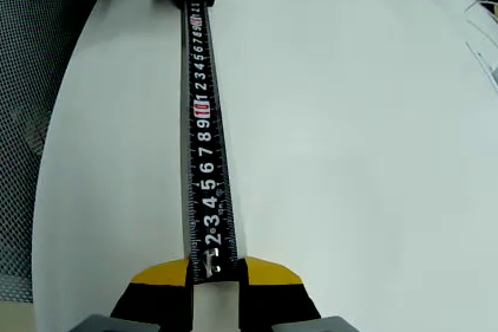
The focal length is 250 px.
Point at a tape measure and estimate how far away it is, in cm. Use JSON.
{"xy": [210, 204], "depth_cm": 12.2}
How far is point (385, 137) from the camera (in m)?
0.162
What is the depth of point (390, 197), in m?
0.142
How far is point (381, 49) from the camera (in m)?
0.208
